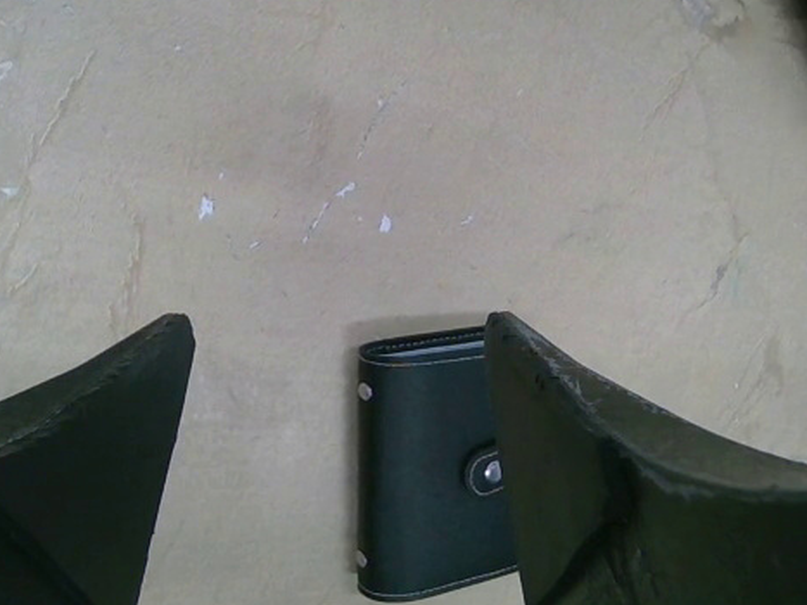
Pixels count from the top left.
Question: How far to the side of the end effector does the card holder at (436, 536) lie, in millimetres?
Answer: 34 millimetres right.

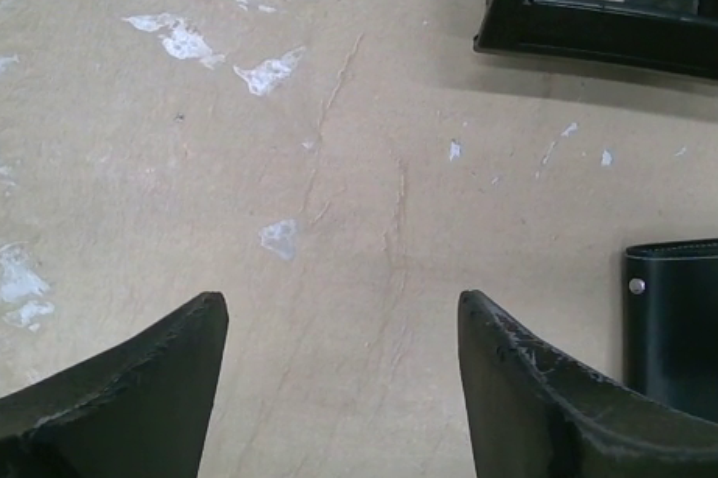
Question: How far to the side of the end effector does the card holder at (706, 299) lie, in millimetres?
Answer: 156 millimetres right.

